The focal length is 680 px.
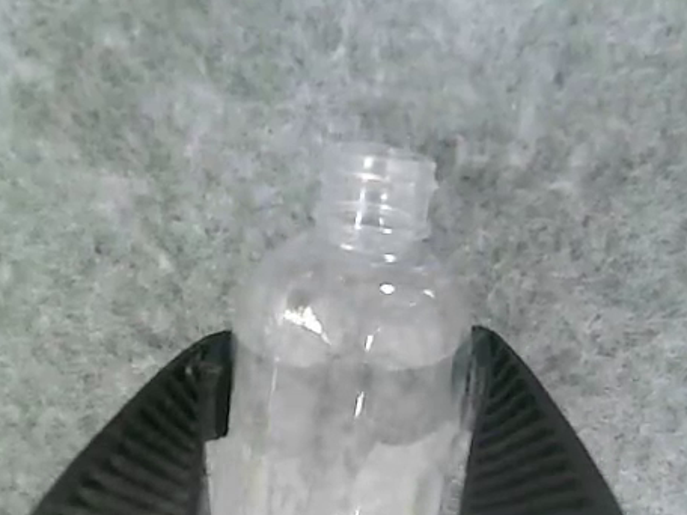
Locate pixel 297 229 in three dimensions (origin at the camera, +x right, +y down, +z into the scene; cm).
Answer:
(-0.9, -0.5, 12.9)

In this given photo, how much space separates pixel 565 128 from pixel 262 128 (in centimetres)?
5.5

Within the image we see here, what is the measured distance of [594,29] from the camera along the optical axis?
115 millimetres

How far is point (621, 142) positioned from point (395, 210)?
1.70 inches

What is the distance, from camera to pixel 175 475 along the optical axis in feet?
0.309

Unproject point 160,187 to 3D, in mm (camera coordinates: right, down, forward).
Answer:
(-33, -13, 126)

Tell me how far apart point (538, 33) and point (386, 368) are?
6.7 centimetres

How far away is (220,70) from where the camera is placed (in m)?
0.118

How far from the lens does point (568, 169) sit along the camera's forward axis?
124mm

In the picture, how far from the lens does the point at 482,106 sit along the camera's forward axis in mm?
120

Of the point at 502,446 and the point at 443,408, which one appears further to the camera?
the point at 443,408

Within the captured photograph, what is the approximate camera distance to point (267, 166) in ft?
0.408

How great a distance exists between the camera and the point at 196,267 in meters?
0.132

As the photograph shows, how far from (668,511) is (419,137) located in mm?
108

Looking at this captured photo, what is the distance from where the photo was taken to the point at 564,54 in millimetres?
117

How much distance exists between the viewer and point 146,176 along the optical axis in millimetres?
125

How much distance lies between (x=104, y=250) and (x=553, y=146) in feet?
0.282

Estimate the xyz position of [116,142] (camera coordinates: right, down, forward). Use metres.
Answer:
(-0.040, -0.021, 0.123)

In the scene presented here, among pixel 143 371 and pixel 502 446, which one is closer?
pixel 502 446

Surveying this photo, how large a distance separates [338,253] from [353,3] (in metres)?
0.044
